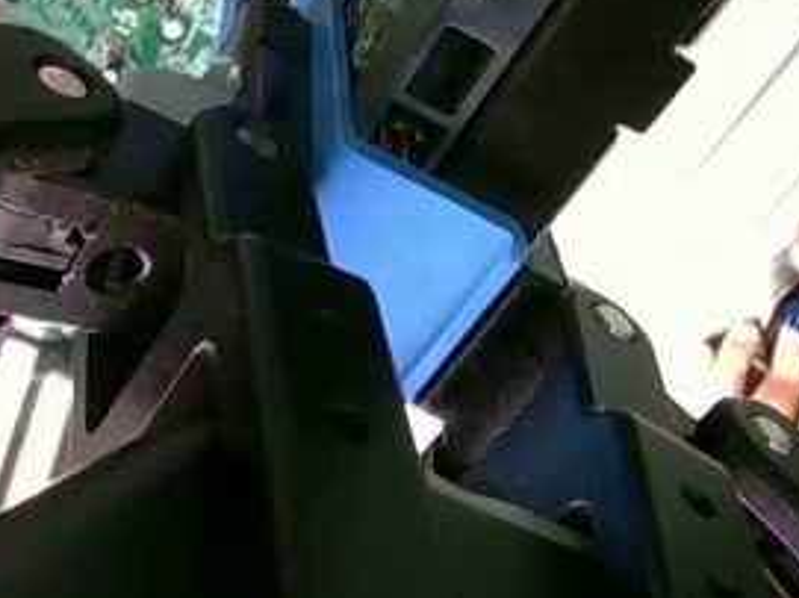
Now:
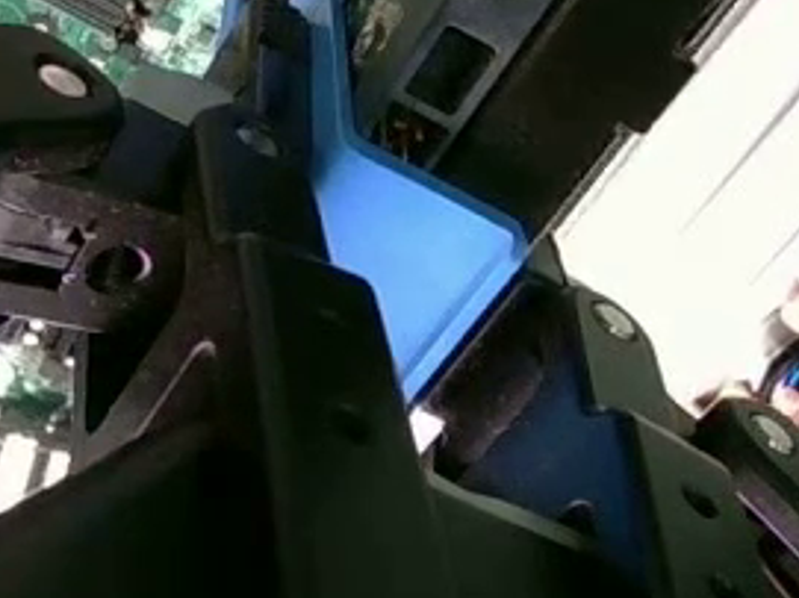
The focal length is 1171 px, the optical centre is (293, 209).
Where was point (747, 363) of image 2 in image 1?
[755, 305]
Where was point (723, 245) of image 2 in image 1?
[733, 189]
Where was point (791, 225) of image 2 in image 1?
[795, 172]
